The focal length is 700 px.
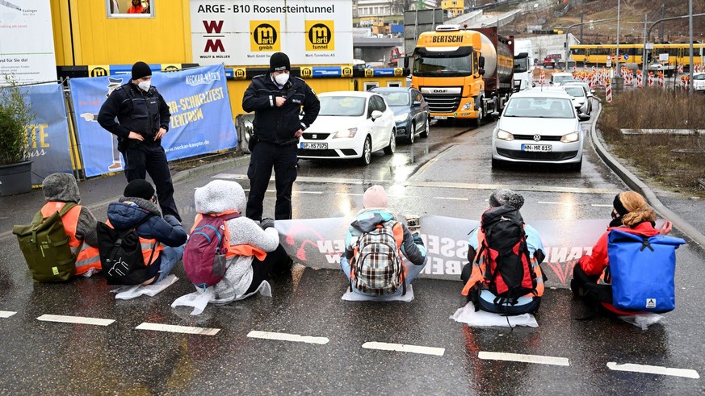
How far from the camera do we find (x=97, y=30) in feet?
59.0

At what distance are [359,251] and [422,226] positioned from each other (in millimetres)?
1137

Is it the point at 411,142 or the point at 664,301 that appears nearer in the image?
the point at 664,301

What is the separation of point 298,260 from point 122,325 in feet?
6.24

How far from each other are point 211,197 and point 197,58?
17.8 m

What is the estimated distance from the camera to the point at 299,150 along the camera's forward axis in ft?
47.1

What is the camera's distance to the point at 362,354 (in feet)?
16.2

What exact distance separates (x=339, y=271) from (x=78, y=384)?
2939 mm

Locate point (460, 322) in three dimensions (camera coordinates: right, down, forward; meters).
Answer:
(0.85, 0.98, 5.53)

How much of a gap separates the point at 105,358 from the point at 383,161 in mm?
11358

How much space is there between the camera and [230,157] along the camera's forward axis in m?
15.5

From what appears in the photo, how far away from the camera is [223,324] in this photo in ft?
18.1

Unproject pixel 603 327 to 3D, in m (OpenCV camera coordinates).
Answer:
(1.93, 1.00, 5.41)

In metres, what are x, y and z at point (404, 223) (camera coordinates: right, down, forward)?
(0.49, 0.23, 6.51)

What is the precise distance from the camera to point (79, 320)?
18.6 feet

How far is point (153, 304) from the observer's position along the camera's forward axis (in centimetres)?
603

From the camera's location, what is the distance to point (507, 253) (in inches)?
210

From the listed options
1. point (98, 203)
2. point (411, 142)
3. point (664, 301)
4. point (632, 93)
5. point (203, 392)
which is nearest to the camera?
point (203, 392)

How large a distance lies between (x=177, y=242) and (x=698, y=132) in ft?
49.2

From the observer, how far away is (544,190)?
11844 millimetres

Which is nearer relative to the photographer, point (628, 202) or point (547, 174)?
point (628, 202)

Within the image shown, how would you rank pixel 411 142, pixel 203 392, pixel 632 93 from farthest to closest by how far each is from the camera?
pixel 632 93 → pixel 411 142 → pixel 203 392

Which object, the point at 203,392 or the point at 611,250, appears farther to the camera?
the point at 611,250
